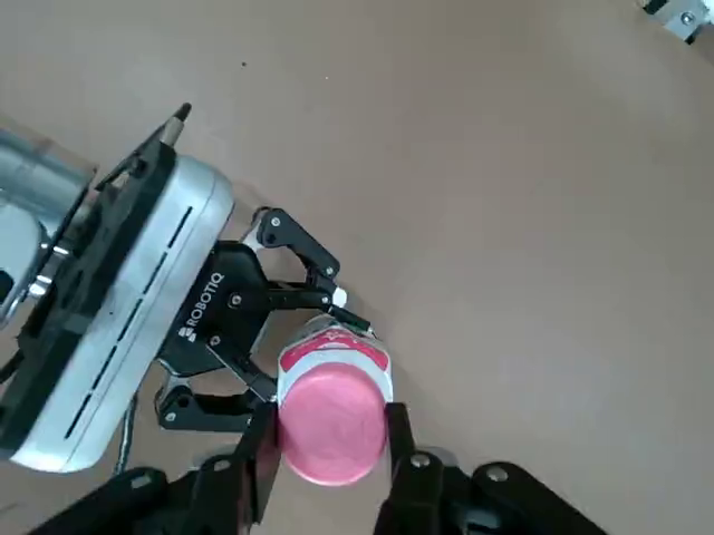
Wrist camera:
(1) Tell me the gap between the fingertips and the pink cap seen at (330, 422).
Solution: 17 millimeters.
